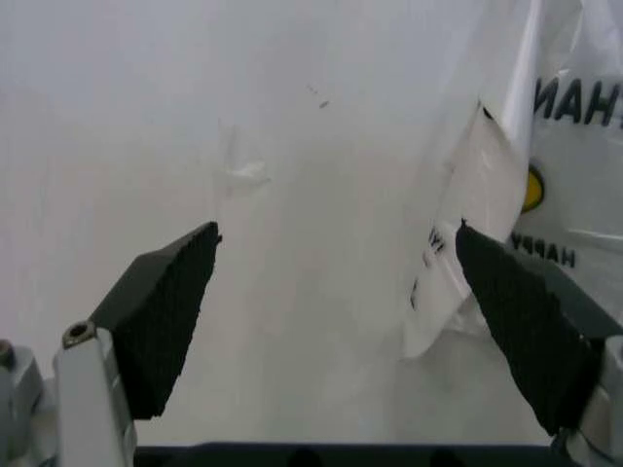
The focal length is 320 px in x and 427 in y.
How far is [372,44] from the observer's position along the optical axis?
377 millimetres

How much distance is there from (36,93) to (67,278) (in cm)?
17.5

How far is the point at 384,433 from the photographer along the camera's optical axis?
48.0 centimetres

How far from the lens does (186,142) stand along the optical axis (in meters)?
0.39

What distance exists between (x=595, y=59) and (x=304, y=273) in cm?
36.7

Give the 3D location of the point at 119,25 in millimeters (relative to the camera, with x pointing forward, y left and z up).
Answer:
(356, 217, 182)

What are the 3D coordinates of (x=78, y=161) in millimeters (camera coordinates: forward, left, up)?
(382, 284, 69)

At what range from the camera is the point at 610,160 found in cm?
35.7

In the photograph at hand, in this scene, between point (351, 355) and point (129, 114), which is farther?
point (351, 355)

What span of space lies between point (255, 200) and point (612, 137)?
0.41 meters

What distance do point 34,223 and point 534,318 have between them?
51.6 cm

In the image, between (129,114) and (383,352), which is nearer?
(129,114)

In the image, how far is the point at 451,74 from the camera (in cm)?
38.9

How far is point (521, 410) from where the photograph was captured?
1.604ft

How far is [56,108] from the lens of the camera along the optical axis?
14.55 inches

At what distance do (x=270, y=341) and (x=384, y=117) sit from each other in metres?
0.27

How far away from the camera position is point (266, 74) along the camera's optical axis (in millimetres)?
376

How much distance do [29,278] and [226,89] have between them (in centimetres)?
32.3

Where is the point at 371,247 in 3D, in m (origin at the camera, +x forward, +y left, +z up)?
(0.424, -0.087, -0.012)

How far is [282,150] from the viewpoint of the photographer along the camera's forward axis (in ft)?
1.29

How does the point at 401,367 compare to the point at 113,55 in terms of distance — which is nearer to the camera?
the point at 113,55
